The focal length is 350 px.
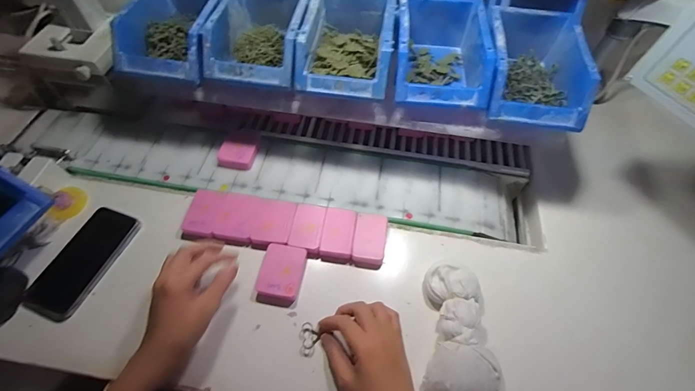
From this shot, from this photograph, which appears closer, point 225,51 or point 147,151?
point 225,51

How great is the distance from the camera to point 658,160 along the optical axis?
1.905 ft

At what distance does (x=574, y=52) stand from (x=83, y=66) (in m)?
0.706

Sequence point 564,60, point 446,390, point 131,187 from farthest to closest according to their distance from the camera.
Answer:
point 131,187 → point 564,60 → point 446,390

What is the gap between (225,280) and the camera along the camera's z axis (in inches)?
15.84

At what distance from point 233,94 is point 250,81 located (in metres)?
0.045

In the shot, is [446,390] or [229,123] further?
[229,123]

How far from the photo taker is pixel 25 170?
1.662 ft

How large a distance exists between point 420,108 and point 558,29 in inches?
9.12

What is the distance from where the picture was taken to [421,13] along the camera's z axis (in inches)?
21.09

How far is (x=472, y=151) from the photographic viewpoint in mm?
590

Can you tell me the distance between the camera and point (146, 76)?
479 mm

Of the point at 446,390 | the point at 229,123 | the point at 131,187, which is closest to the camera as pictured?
the point at 446,390

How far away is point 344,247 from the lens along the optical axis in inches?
18.75

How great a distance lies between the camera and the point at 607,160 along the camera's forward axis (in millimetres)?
594

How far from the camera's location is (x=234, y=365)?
409 millimetres

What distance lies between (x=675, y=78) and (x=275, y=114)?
547 mm

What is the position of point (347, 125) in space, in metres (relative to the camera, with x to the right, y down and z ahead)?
(0.000, -0.123, 0.609)

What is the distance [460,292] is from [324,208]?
0.217m

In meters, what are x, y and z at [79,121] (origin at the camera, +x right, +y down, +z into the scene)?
(-0.475, -0.131, 0.614)

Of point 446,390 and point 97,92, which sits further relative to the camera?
point 97,92

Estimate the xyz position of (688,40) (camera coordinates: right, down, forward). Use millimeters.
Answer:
(368, -168, 375)

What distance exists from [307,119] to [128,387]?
0.454 metres
